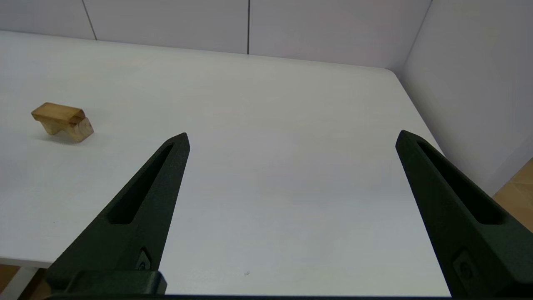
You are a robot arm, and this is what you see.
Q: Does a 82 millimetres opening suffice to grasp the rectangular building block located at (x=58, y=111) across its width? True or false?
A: True.
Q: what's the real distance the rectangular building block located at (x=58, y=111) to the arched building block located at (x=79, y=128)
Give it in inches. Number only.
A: 1.4
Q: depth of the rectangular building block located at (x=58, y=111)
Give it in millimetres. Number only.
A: 377
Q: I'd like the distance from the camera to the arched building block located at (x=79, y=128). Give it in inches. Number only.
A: 15.0
